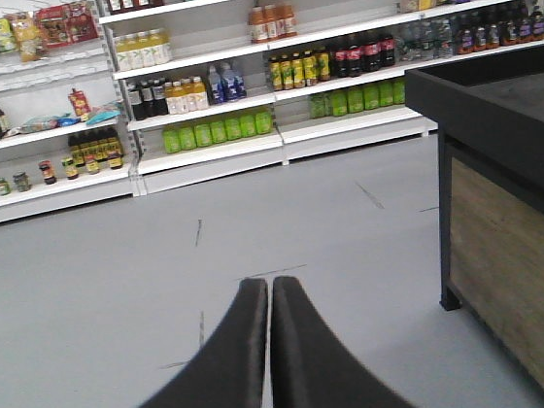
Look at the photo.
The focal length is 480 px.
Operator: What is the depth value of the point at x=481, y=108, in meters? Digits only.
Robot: 0.950
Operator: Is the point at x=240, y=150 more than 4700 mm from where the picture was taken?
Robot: No.
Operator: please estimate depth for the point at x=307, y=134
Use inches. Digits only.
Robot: 115.3
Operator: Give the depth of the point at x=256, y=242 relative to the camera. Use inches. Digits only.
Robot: 86.6
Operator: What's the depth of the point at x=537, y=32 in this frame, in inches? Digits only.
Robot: 114.5
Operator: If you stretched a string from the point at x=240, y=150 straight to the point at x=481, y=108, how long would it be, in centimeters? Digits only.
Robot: 212.6
